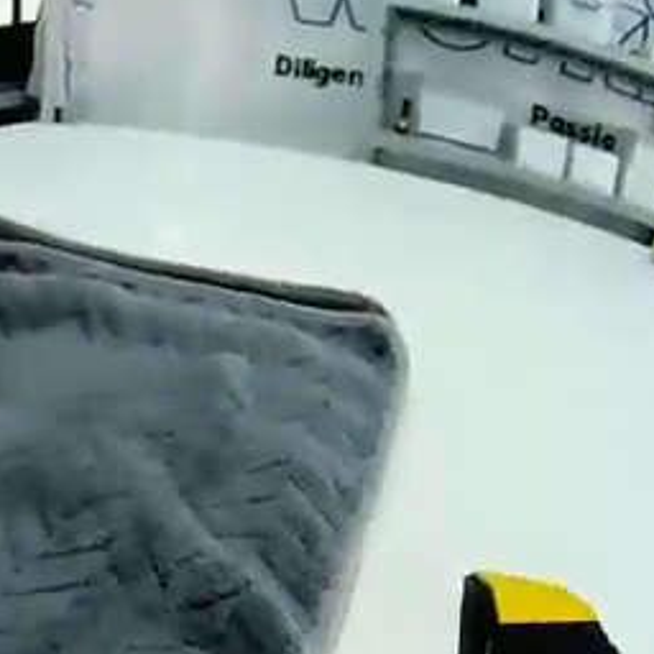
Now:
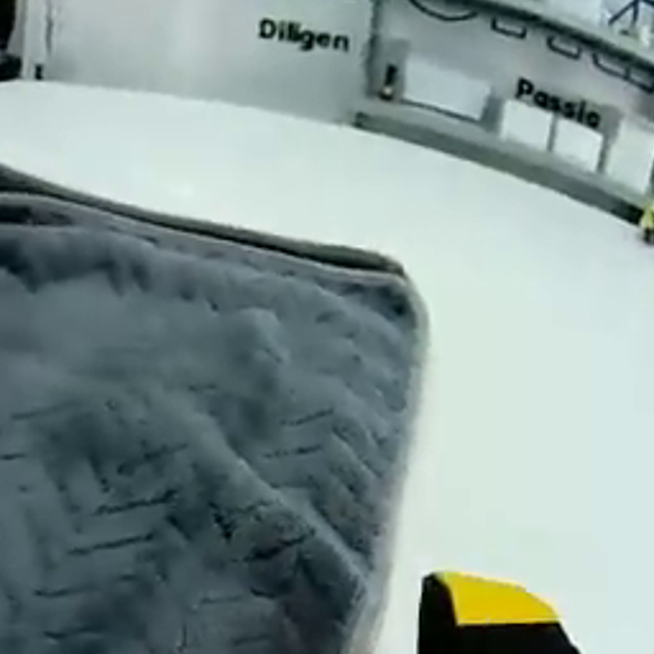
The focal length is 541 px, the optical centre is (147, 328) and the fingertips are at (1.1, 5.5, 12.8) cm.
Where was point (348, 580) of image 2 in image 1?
[281, 636]
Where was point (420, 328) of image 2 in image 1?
[399, 369]
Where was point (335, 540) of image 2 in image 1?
[278, 593]
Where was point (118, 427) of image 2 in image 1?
[64, 474]
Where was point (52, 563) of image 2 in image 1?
out of view
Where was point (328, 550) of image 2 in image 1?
[264, 605]
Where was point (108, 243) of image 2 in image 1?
[82, 291]
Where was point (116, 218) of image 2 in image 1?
[96, 264]
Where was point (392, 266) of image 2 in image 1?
[373, 307]
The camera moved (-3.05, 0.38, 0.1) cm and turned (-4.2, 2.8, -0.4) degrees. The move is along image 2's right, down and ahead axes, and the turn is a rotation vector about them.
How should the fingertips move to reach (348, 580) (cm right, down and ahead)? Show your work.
Same point in image 1: (281, 636)
Lens distortion: too large to triangulate
Depth: about 15.0 cm
Right of the camera: about 6.4 cm
Down from the camera: about 8.0 cm
From the fingertips = (right, down, depth) - fingertips = (6.4, 8.0, 15.0) - (1.1, 5.5, 12.8) = (5.3, 2.5, 2.2) cm
Is that point where the fingertips would close? no
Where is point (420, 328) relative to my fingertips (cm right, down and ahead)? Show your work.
Same point in image 1: (399, 369)
Lens distortion: too large to triangulate
Depth: about 28.3 cm
Right of the camera: about 15.7 cm
Down from the camera: about 0.0 cm
From the fingertips = (right, down, depth) - fingertips = (15.7, 0.0, 28.3) - (1.1, 5.5, 12.8) = (14.6, -5.5, 15.5) cm
Is that point where the fingertips would close? no
